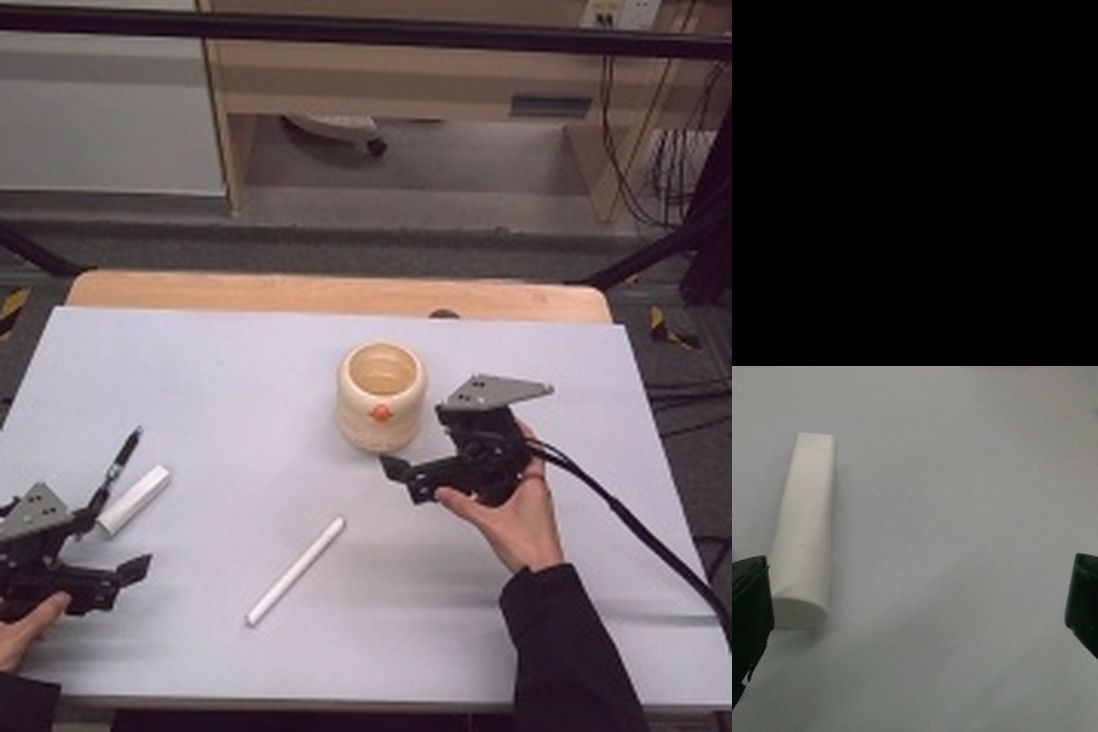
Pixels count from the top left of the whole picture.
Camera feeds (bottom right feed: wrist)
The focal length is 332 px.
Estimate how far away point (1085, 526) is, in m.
0.170
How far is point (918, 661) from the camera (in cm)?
12.3
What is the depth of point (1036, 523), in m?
0.168
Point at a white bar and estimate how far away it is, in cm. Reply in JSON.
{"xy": [804, 528], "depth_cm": 12.4}
